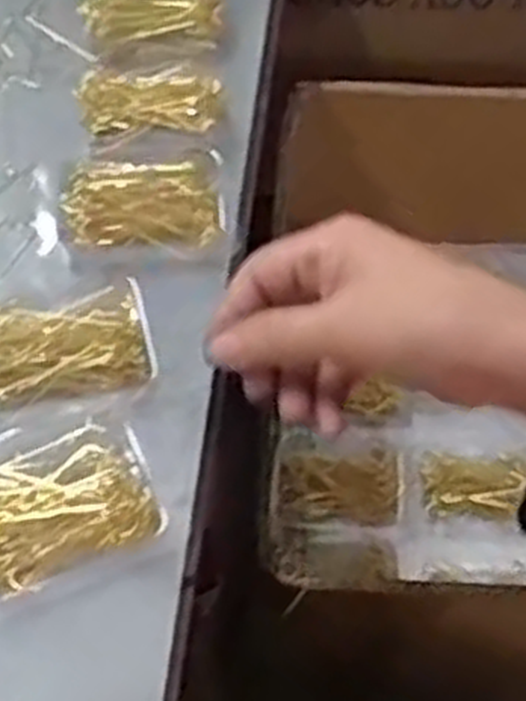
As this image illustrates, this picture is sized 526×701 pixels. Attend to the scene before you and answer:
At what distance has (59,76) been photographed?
575 mm

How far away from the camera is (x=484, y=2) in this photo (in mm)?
770

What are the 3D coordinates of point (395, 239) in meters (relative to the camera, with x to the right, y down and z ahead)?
(0.052, -0.043, 0.427)

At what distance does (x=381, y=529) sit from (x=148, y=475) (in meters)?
0.279

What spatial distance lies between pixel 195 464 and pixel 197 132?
0.181 m

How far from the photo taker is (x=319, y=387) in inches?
17.58

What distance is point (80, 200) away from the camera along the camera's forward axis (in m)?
0.505

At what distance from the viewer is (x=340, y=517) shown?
0.683 m

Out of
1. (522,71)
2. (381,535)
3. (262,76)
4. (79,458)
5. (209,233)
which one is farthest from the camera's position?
(522,71)

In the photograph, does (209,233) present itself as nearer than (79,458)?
No

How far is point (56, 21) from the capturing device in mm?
594

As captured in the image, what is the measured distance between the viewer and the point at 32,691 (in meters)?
0.393

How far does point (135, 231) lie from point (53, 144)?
0.274 ft

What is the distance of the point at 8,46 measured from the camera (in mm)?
587

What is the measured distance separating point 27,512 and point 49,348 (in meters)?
0.077

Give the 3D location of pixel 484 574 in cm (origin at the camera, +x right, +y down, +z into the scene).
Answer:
(13.8, 14.0, 67.9)

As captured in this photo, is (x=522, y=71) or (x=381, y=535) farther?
(x=522, y=71)

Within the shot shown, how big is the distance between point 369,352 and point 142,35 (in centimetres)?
25.5

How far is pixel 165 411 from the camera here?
467 mm

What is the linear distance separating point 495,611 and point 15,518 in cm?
24.3

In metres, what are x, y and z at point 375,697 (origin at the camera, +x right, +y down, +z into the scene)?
(0.070, 0.215, 0.670)

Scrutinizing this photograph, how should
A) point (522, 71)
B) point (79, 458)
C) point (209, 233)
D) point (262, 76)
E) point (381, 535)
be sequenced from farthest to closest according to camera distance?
point (522, 71) → point (381, 535) → point (262, 76) → point (209, 233) → point (79, 458)
